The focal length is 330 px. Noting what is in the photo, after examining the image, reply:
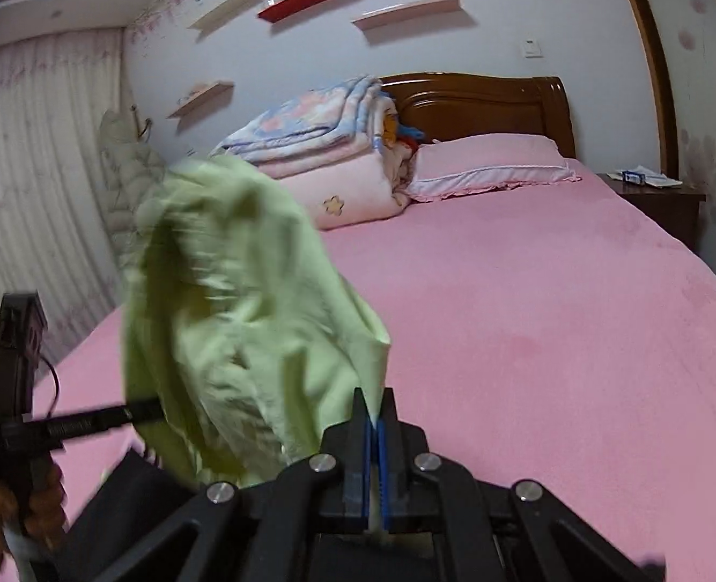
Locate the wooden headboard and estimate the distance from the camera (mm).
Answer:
(482, 104), 1179 mm

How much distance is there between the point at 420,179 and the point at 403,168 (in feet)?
0.390

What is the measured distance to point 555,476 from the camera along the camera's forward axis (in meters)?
0.202

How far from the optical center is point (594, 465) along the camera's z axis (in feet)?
0.631

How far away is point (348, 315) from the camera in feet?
0.382

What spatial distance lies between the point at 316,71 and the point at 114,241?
4.662 feet

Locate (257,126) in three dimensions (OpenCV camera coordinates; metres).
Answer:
(-0.358, -0.585, 1.023)

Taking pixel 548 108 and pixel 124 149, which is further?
pixel 124 149

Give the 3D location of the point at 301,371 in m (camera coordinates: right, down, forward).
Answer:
(-0.025, 0.035, 0.137)

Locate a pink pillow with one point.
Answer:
(488,163)

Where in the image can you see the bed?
(558, 327)

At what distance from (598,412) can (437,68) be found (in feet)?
5.063

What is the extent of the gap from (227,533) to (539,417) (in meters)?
0.297

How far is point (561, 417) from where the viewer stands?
0.820ft

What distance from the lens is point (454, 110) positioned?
1228mm

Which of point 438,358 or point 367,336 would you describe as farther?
point 438,358

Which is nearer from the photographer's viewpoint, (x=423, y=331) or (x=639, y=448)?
(x=639, y=448)

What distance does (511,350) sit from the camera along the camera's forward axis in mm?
355

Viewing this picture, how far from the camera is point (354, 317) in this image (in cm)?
11.6

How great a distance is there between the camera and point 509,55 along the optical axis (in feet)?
3.611
